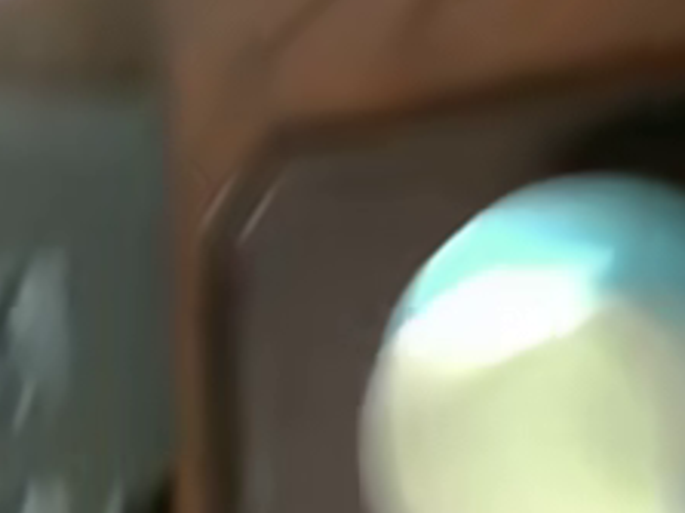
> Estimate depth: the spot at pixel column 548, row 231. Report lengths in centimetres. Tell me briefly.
From the lens, the spot at pixel column 548, row 231 is about 25.1 centimetres away.
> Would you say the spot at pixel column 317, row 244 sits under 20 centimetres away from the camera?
no
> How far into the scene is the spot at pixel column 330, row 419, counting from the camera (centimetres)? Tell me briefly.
In camera coordinates, the spot at pixel column 330, row 419 has a depth of 37.9 centimetres.
